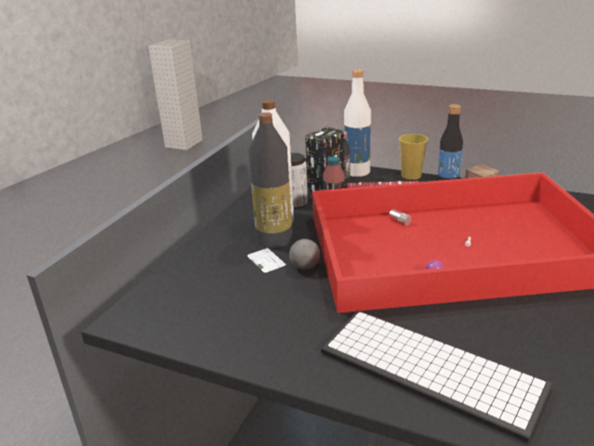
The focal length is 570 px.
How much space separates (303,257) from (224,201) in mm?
521

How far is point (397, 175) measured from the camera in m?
1.67

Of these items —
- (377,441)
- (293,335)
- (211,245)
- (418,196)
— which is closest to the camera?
(293,335)

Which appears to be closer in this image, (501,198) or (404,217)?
(404,217)

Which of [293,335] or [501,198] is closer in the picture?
[293,335]

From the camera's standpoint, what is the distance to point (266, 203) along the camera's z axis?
4.206 feet

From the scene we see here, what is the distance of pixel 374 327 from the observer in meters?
1.04

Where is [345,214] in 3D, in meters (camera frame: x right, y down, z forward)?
(0.125, -0.023, 1.453)

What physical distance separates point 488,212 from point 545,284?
1.131 feet

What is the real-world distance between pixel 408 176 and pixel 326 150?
0.28 metres

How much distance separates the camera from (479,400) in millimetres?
880

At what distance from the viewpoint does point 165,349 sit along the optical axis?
3.407ft

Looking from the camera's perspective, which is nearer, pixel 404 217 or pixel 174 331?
pixel 174 331

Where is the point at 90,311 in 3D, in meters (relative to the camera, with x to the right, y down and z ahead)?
(-0.441, 0.189, 1.210)

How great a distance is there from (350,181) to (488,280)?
2.047 ft

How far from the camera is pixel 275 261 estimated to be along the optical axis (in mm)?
1284

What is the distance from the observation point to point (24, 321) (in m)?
2.61

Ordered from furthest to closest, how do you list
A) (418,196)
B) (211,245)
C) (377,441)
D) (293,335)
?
(377,441) → (418,196) → (211,245) → (293,335)

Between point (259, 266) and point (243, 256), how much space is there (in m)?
0.06

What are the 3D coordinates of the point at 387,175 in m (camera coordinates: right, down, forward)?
(0.267, -0.141, 1.673)

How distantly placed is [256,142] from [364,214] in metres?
0.38

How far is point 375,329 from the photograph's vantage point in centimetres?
103.6

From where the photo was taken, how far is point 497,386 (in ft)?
2.96
